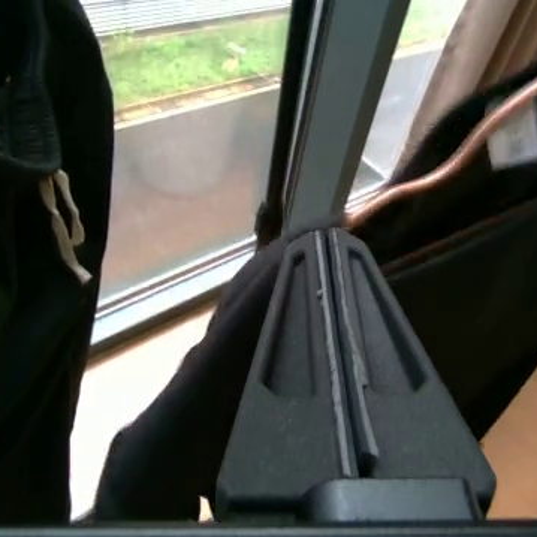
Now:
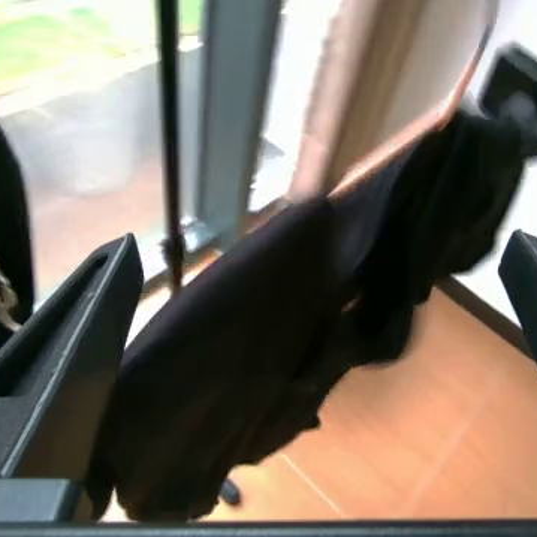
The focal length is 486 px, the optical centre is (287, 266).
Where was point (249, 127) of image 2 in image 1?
[347, 133]
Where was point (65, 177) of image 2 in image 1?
[154, 163]
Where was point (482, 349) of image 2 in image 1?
out of view
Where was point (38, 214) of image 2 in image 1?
[122, 198]
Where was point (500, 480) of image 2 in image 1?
out of view
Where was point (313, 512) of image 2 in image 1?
out of view
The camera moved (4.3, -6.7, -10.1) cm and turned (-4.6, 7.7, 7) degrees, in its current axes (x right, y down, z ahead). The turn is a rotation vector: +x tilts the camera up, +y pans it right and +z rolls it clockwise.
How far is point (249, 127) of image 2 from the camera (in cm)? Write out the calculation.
Same point in image 1: (347, 133)
Lens distortion: small
With the camera's turn undone = (347, 133) rotated by (4.6, -7.7, -7) degrees = (263, 88)
Disparity in y = 88 - 127 = -39 px
Pixels from centre = 88 - 266 = -178 px
Depth = (focal length * move down - pixels from centre * move ahead) / disparity = (486 * (-6.7) - (-178) * (-10.1)) / (-39) = (-3256.2 - 1797.8) / (-39) = -5054 / (-39) = 129.6 cm
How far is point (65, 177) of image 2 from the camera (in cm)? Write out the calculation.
Same point in image 1: (154, 163)
Lens distortion: small
With the camera's turn undone = (154, 163) rotated by (4.6, -7.7, -7) degrees = (62, 138)
Disparity in y = 138 - 177 = -39 px
Pixels from centre = 138 - 266 = -128 px
Depth = (focal length * move down - pixels from centre * move ahead) / disparity = (486 * (-6.7) - (-128) * (-10.1)) / (-39) = (-3256.2 - 1292.8) / (-39) = -4549 / (-39) = 116.6 cm
